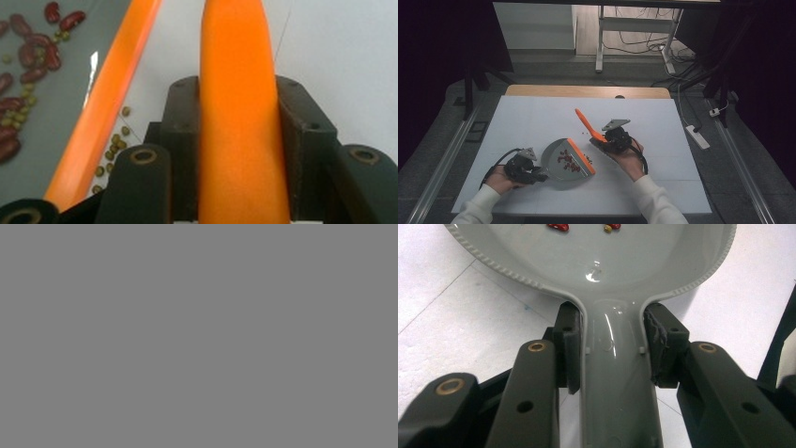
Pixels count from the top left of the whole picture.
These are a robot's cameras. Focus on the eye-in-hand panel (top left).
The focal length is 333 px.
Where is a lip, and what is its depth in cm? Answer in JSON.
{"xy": [110, 81], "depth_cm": 17.8}
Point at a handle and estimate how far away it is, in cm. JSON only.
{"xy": [236, 55], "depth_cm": 9.5}
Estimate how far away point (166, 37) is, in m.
0.204
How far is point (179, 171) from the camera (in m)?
0.078
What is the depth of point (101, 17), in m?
0.210
